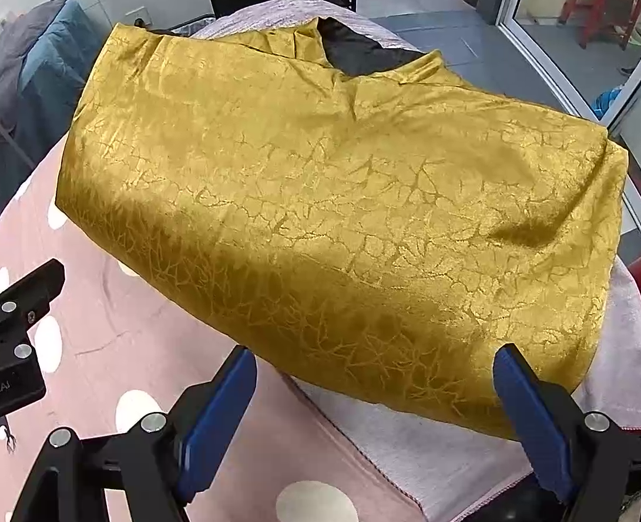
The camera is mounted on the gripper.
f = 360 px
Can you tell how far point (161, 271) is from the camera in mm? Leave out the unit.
260
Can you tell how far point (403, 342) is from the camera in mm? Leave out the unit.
207
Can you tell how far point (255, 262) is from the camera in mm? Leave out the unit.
226
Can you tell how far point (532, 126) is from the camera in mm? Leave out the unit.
209
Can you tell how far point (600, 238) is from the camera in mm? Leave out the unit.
209
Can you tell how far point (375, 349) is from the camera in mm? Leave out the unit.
212
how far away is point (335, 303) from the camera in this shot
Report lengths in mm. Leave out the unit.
213
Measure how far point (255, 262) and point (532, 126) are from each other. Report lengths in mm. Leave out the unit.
211
